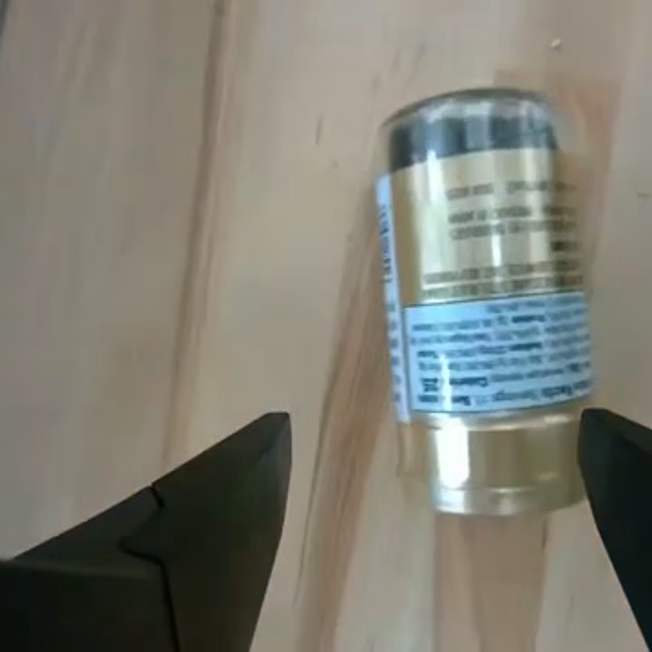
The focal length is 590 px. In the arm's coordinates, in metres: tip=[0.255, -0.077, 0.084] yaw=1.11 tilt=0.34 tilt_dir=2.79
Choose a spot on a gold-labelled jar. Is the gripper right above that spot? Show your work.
Gold-labelled jar: at (491, 297)
Going straight down, the gripper lands at: (428, 405)
Error right in the image ~ 0.016 m
Error up in the image ~ 0.027 m
Image right, in the arm's axes = (cos(yaw), sin(yaw)) = (cos(1.11), sin(1.11)) = (0.445, 0.896)
Image up, in the arm's axes = (-sin(yaw), cos(yaw)) = (-0.896, 0.445)
Move = error right * image right + error up * image up = 0.016 * (0.445, 0.896) + 0.027 * (-0.896, 0.445) = (-0.017, 0.026) m
Target = tip + move = (0.255, -0.077) + (-0.017, 0.026) = (0.238, -0.051) m
Distance to move = sqrt((-0.017)**2 + 0.026**2) = 0.031 m
Lined up (within 0.02 m)? 0.031 >= 0.02, so no
